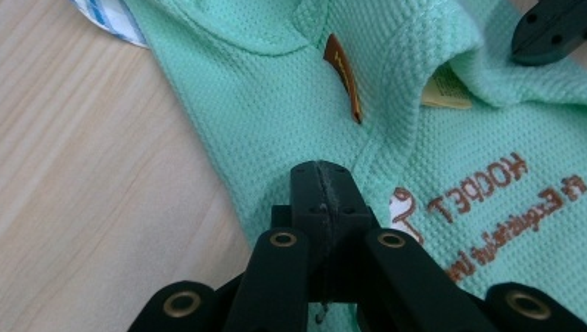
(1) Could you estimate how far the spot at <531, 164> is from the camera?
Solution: 12.0 centimetres.
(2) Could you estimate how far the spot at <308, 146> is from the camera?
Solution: 10.1 centimetres.
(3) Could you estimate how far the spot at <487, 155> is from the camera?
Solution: 11.0 centimetres.
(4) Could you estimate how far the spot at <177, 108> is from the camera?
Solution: 12.5 centimetres.
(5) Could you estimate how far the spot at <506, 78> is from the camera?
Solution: 12.8 centimetres.
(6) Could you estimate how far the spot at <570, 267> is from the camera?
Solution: 9.2 centimetres.
